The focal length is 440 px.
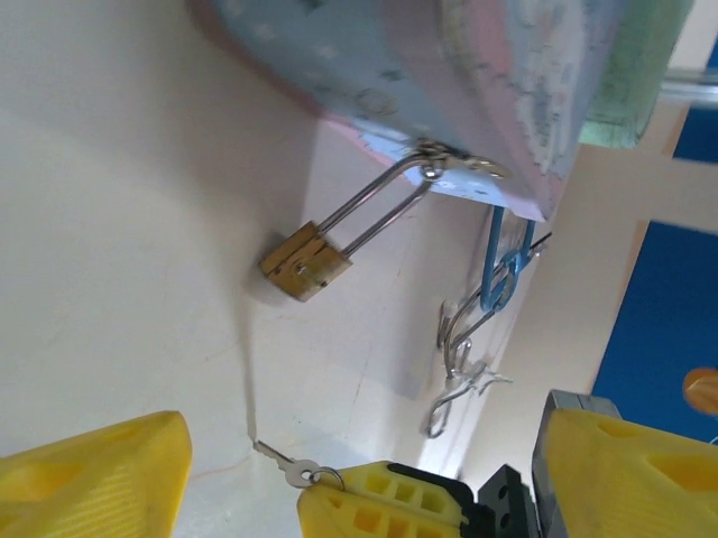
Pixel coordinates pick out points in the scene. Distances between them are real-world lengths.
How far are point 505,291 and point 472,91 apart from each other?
16.38 inches

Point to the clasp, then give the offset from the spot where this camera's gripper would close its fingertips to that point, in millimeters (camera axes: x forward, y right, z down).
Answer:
(485,166), offset (57, 41, -70)

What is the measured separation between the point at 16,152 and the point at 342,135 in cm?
11.5

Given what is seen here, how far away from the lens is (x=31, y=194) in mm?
96

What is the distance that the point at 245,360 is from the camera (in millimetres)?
172

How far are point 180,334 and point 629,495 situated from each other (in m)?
0.12

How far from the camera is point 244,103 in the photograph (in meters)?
0.14

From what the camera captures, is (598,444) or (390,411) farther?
(390,411)

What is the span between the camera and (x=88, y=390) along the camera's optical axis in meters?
0.12

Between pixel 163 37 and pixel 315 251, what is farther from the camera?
pixel 315 251

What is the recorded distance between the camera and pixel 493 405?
704 mm

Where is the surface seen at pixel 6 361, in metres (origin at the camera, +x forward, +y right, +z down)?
(0.101, -0.082, 0.022)

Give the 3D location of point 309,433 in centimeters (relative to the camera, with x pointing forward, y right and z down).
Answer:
(23.1, -2.7, 8.7)

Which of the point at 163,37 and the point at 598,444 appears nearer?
the point at 598,444

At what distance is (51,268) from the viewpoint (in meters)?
0.10

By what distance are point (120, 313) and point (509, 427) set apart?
0.68 meters

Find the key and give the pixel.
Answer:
(286, 462)

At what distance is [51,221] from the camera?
0.10 m

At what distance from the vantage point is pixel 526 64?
11.9cm

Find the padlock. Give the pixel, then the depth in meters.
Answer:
(305, 261), 0.157 meters
